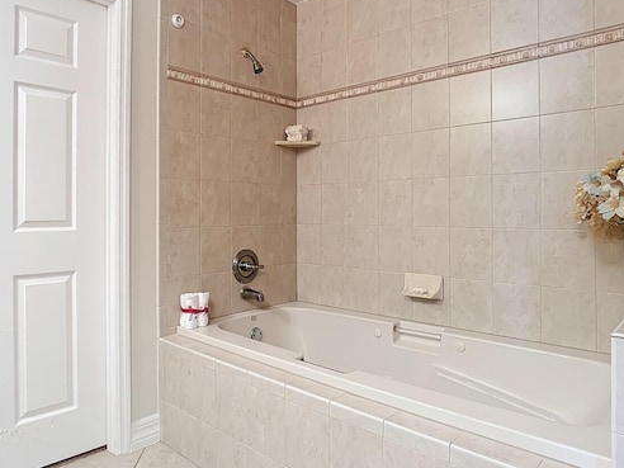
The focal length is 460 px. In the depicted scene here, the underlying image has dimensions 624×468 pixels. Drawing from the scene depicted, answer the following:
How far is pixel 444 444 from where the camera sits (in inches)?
48.6

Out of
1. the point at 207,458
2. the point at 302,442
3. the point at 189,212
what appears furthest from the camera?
the point at 189,212

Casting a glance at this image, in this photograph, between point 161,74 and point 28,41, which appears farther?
point 161,74

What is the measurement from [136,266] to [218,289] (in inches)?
19.5

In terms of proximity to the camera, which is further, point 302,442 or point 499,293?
point 499,293

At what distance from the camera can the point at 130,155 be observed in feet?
6.64

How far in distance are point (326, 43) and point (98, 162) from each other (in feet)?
5.08

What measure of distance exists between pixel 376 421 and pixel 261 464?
0.57 metres

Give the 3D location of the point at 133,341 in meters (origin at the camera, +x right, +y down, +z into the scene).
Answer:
(-0.83, 0.50, 2.08)

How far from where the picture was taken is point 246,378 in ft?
5.65

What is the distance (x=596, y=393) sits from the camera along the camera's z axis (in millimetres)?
1778

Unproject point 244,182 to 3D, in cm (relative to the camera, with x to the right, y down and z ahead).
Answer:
(-39, -30, 257)

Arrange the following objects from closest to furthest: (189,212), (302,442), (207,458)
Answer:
(302,442), (207,458), (189,212)

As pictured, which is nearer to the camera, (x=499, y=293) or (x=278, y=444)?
(x=278, y=444)

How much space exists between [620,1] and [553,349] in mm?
1399

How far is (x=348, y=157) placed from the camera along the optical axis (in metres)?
2.68

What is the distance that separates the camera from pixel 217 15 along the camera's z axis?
2404 mm

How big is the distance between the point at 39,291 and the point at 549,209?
2187 millimetres

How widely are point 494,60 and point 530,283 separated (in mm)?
1024

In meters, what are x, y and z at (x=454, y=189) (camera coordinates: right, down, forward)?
(0.69, -0.22, 2.27)

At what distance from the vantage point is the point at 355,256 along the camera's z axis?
2680 millimetres

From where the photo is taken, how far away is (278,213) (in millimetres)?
2808

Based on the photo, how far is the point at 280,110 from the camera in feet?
9.24
